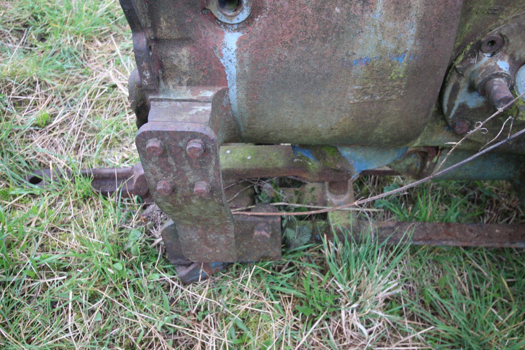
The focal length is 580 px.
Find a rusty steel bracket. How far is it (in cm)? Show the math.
Position in the image: (189, 186)
Endpoints: (151, 113), (220, 260)
Size in pixels = sqrt((220 - 151)^2 + (260 - 113)^2) = 162 px
Physical size: about 24.7 cm
Distance = focal length * physical size / size in pixels = 580 * 24.7 / 162 = 88.4 cm
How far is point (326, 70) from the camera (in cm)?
85.8
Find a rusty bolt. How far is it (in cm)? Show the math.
Position in the image: (498, 92)
Endpoints: (491, 79), (507, 107)
Size in pixels = sqrt((507 - 491)^2 + (107 - 79)^2) = 32 px
Physical size: about 4.8 cm
Distance = focal length * physical size / size in pixels = 580 * 4.8 / 32 = 87.0 cm
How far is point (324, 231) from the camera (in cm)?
117.2
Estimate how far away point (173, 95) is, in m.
0.877
